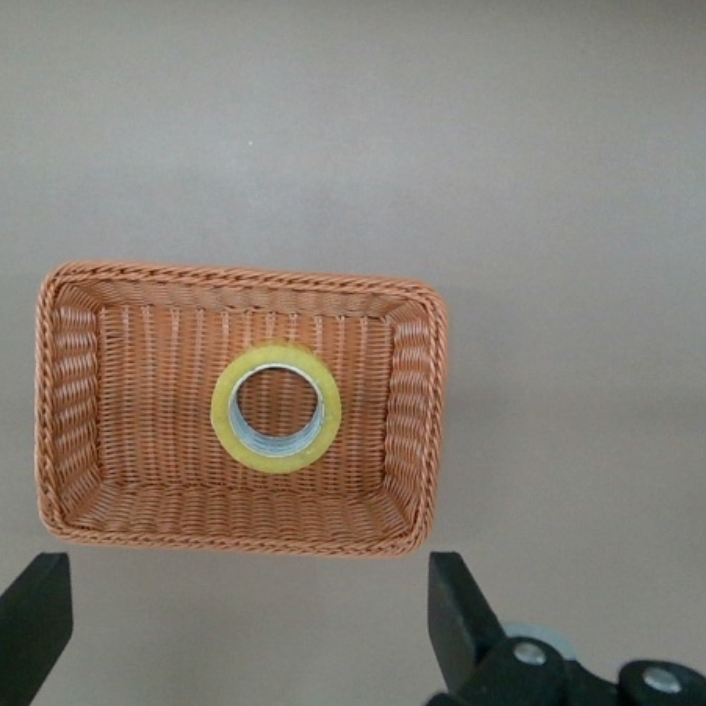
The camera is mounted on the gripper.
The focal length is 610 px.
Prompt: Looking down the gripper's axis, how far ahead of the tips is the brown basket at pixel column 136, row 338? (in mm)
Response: 397 millimeters

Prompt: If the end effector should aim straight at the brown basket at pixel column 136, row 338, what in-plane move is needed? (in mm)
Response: Left by 131 millimeters; up by 26 millimeters

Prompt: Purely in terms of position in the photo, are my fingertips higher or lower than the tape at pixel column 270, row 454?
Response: Lower

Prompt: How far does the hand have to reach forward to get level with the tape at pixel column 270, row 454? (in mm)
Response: 355 millimeters

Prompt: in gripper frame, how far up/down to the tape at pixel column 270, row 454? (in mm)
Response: Down by 71 millimeters

